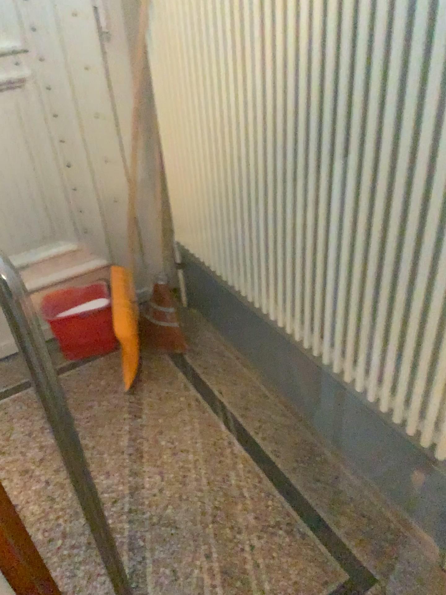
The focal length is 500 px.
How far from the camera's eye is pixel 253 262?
1679 mm

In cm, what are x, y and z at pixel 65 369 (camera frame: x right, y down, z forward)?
(-72, 36, 227)

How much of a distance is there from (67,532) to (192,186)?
1276 millimetres

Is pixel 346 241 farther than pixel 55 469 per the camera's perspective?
No

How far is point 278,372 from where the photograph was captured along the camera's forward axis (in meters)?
1.96

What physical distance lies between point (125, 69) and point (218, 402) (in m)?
1.42

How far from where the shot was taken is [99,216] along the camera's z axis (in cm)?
236

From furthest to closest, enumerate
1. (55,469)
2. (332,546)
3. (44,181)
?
(44,181)
(55,469)
(332,546)

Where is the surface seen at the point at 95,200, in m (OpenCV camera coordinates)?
(-0.59, -0.42, 2.30)

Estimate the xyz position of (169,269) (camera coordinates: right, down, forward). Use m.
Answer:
(-0.27, -0.11, 2.52)

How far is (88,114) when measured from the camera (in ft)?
6.79

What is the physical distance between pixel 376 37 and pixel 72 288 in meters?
1.65

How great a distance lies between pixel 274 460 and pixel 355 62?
1299 millimetres

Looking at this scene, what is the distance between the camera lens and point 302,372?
1.73 meters

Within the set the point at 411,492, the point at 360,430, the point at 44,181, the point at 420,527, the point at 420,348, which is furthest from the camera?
the point at 44,181

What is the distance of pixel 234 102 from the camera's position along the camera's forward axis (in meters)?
1.32

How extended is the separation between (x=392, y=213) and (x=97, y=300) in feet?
5.73

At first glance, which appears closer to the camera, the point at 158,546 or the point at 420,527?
the point at 420,527

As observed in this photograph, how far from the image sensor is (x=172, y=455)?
1.80 metres

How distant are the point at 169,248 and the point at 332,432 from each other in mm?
1443

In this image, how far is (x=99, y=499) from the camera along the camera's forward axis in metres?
1.68

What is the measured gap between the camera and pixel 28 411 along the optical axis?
81.3 inches

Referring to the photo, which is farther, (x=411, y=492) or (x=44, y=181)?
(x=44, y=181)
